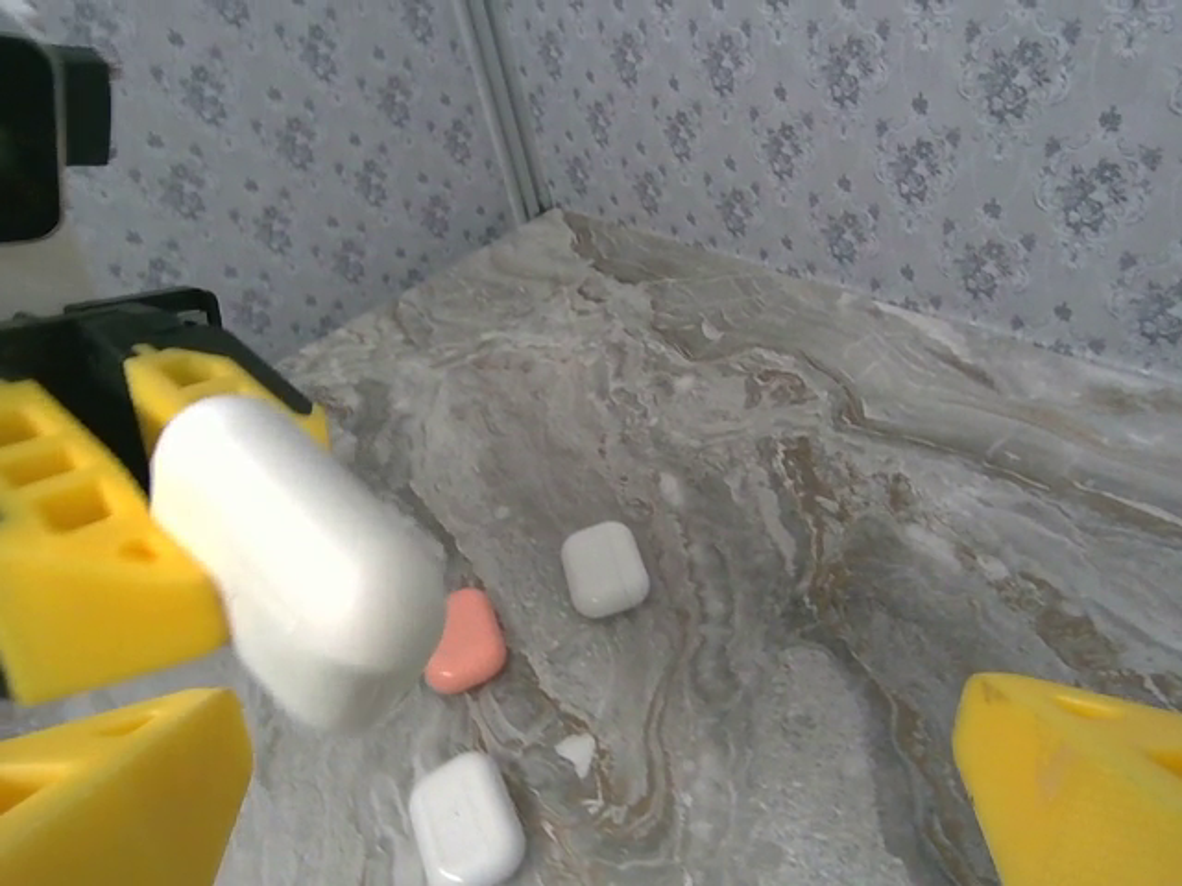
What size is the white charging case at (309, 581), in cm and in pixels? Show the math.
Real span ≈ 5.8 cm
Endpoints: (157, 446), (418, 678)
Span in the image = √((418 - 157)² + (678 - 446)²) = 349 px
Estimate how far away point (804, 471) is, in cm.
45.6
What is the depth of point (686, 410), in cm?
52.5
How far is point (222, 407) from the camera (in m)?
0.121
